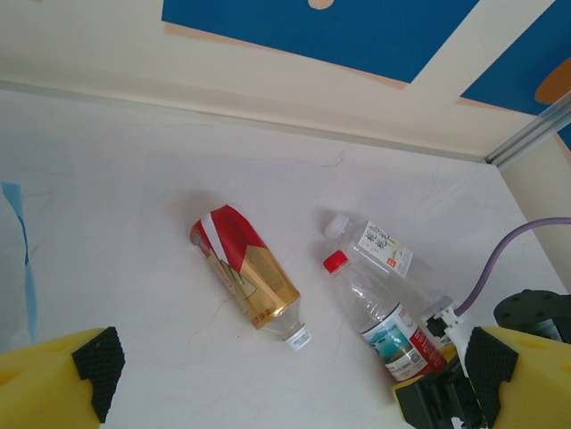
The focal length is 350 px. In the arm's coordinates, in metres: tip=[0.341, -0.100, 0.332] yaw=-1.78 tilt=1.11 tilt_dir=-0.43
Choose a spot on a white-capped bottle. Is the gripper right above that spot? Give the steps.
White-capped bottle: pixel (385, 252)
Spot straight below the gripper: below the image
Offset right in the image ≈ 0.255 m
Offset up in the image ≈ 0.214 m
Image right, in the arm's axes = (cos(yaw), sin(yaw)) = (cos(-1.78), sin(-1.78)) = (-0.208, -0.978)
Image up, in the arm's axes = (-sin(yaw), cos(yaw)) = (0.978, -0.208)
Move = offset right * image right + offset up * image up = 0.255 * (-0.208, -0.978) + 0.214 * (0.978, -0.208) = (0.156, -0.294) m
New position = tip + move = (0.341, -0.100) + (0.156, -0.294) = (0.497, -0.394) m
Length of the move = sqrt(0.156^2 + (-0.294)^2) = 0.333 m
Lined up (within 0.02 m)? 0.333 >= 0.02, so no
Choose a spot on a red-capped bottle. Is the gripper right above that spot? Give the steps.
Red-capped bottle: pixel (379, 317)
Spot straight below the gripper: below the image
Offset right in the image ≈ 0.232 m
Offset up in the image ≈ 0.121 m
Image right, in the arm's axes = (cos(yaw), sin(yaw)) = (cos(-1.78), sin(-1.78)) = (-0.208, -0.978)
Image up, in the arm's axes = (-sin(yaw), cos(yaw)) = (0.978, -0.208)
Move = offset right * image right + offset up * image up = 0.232 * (-0.208, -0.978) + 0.121 * (0.978, -0.208) = (0.070, -0.252) m
New position = tip + move = (0.341, -0.100) + (0.070, -0.252) = (0.411, -0.352) m
Length of the move = sqrt(0.070^2 + (-0.252)^2) = 0.262 m
Lined up (within 0.02 m)? 0.262 >= 0.02, so no
